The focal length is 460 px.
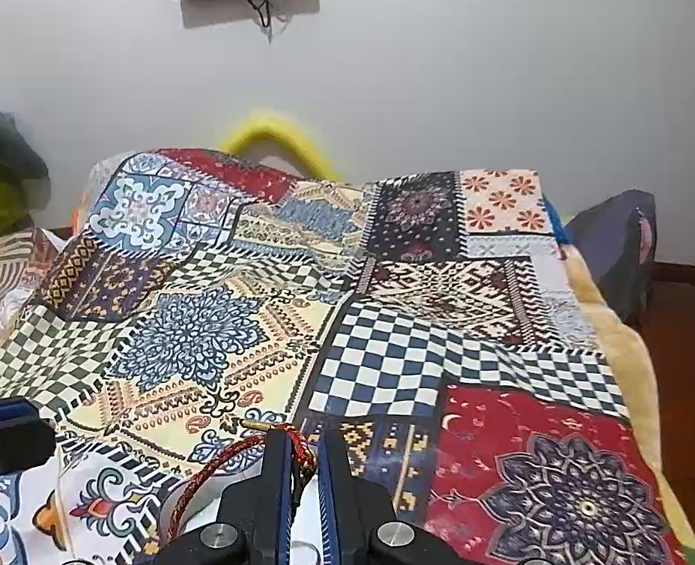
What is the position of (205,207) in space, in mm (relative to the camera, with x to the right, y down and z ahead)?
(-192, -106, 611)

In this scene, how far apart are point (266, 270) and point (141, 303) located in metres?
0.151

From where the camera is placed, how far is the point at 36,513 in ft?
0.673

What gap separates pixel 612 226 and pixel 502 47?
0.595 m

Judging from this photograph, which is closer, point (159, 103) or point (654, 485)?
point (654, 485)

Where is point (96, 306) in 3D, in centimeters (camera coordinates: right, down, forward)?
(-29.5, 2.4, 49.0)

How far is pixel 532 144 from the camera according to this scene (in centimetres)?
130.2

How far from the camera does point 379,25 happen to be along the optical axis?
3.844 ft

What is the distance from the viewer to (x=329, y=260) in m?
0.585

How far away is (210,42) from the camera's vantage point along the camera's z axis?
1229 mm

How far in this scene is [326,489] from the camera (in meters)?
0.092

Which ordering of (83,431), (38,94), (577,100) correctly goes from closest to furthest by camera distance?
(83,431), (577,100), (38,94)

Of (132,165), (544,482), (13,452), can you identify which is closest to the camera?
(13,452)

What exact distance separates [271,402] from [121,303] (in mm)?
293

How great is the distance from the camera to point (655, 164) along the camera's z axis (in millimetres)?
1266

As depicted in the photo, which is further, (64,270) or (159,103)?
(159,103)

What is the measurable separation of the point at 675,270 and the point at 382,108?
1.247 meters

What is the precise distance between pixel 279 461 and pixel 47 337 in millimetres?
493

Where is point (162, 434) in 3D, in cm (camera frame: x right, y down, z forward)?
(-12.3, 10.1, 27.9)

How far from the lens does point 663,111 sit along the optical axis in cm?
116.4

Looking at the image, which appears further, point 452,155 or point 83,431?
point 452,155

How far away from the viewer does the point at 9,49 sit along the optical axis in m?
1.197

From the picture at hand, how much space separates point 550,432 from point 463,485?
2.82 inches
